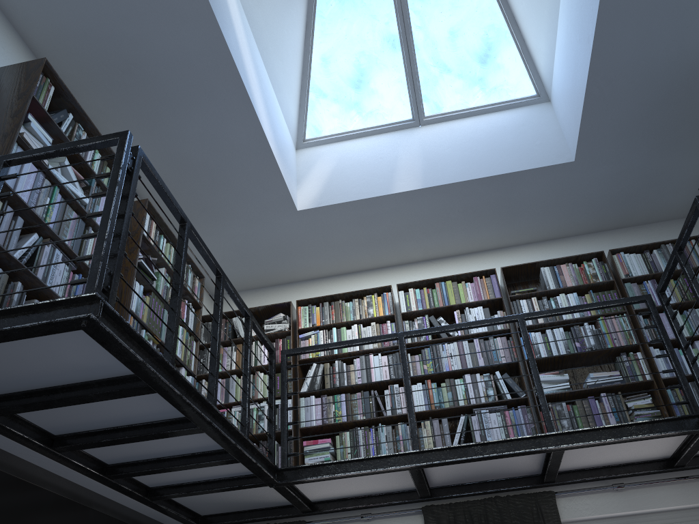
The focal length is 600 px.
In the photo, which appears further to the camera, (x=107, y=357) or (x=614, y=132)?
(x=614, y=132)

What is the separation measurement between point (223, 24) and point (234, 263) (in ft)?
7.92

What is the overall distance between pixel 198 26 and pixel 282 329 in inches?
104

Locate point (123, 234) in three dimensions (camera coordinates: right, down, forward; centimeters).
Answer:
(-89, -1, 239)

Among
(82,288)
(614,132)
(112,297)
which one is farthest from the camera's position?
(614,132)

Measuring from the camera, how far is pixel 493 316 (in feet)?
16.2

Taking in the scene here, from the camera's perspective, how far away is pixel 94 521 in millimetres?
3614

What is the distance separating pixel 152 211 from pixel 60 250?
118cm

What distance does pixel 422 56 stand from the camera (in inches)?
198

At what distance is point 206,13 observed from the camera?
3473 millimetres

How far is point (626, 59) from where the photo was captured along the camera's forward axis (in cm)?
395

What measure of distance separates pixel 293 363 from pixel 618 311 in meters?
2.63

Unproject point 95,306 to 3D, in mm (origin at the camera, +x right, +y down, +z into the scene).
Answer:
(-876, 235, 2084)

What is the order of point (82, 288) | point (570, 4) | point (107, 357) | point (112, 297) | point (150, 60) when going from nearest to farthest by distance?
1. point (112, 297)
2. point (107, 357)
3. point (82, 288)
4. point (150, 60)
5. point (570, 4)

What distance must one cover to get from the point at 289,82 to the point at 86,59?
1.70 m

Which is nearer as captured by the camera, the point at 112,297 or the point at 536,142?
the point at 112,297

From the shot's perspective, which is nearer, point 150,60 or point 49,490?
point 49,490

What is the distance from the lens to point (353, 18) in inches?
193

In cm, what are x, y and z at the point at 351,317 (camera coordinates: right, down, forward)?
(1, 69, 519)

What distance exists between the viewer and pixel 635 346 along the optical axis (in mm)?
4572

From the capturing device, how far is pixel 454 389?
15.2 ft

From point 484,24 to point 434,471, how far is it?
3.44 m

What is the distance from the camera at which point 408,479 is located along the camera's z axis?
423 cm
